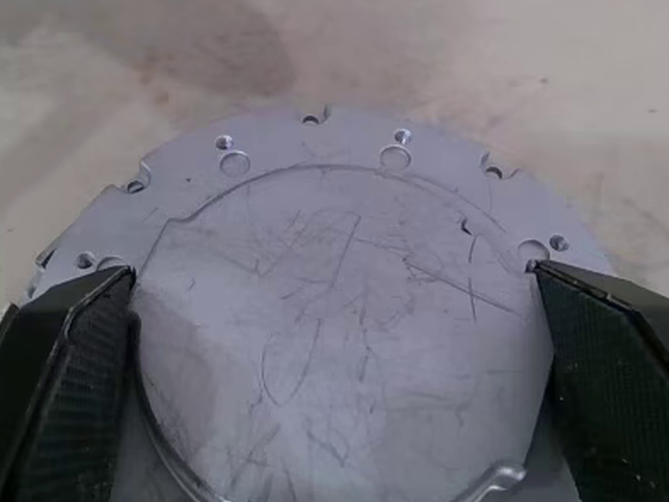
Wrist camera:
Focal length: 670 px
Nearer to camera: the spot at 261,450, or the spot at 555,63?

the spot at 261,450

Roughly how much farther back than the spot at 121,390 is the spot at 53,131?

3.0 in

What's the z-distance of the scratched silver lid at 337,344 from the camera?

3.8 in

